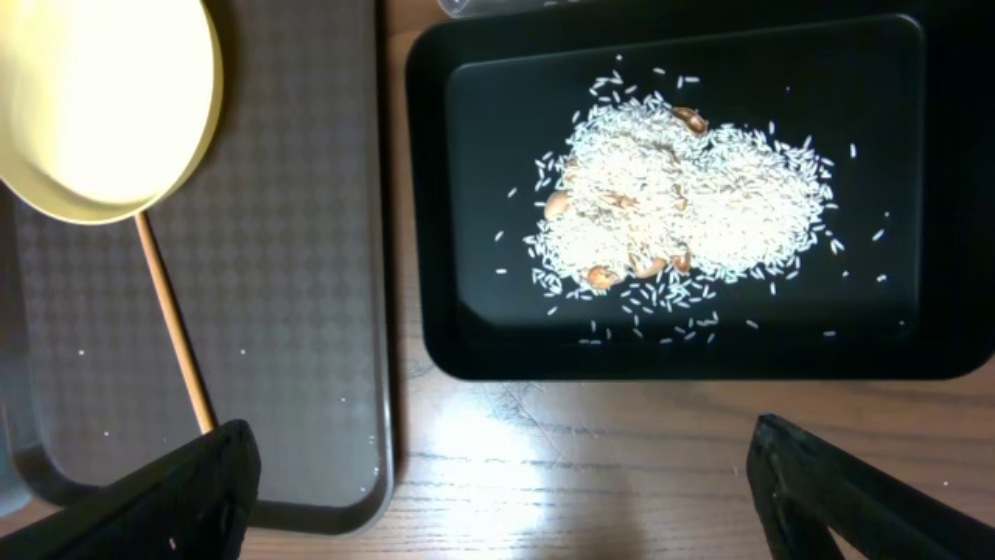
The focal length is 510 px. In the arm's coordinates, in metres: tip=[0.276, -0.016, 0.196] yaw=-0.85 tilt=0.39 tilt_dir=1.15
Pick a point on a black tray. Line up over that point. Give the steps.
Black tray: at (872, 63)
Where the gripper would land: (553, 310)
Offset right in the image ≈ 0.159 m
Offset up in the image ≈ 0.132 m
Image right, in the arm's axes = (cos(yaw), sin(yaw)) = (cos(-0.85), sin(-0.85)) = (0.660, -0.751)
Image up, in the arm's axes = (-sin(yaw), cos(yaw)) = (0.751, 0.660)
Move = offset right * image right + offset up * image up = 0.159 * (0.660, -0.751) + 0.132 * (0.751, 0.660) = (0.204, -0.032) m
New position = tip + move = (0.276, -0.016) + (0.204, -0.032) = (0.480, -0.048) m
Length of the move = sqrt(0.204^2 + (-0.032)^2) = 0.206 m
Lined up before the move (within 0.02 m)? 0.206 >= 0.02, so no
